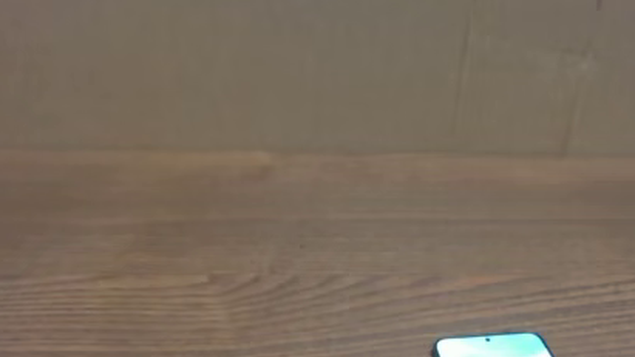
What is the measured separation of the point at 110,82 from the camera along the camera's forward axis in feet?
1.93

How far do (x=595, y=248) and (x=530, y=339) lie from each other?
6.39 inches

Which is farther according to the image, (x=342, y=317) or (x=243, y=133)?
(x=243, y=133)

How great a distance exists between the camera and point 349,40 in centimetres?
56.6

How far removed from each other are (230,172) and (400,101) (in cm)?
21.2

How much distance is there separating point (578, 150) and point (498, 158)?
0.354 feet

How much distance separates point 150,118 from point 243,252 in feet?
0.85

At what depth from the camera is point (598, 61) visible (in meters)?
0.57

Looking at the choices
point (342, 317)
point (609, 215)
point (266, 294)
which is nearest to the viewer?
point (342, 317)

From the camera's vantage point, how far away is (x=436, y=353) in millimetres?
314

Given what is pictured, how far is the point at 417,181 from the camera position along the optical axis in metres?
0.55

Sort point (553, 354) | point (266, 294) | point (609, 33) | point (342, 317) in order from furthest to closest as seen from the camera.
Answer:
point (609, 33), point (266, 294), point (342, 317), point (553, 354)

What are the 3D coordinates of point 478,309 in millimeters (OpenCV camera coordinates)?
(119, 97, 359)

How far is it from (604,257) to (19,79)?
631 mm

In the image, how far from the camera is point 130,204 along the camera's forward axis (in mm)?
501

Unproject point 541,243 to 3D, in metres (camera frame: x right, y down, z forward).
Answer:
(0.202, 0.058, 0.437)

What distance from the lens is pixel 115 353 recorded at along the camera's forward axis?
0.33 metres

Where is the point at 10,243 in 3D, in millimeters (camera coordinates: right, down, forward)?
(-262, 56, 441)

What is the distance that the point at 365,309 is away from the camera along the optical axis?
360 millimetres

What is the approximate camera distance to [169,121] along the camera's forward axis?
1.988ft

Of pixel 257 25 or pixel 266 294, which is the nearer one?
pixel 266 294

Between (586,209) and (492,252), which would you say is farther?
(586,209)

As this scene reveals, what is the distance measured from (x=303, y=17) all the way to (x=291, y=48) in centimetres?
3.5
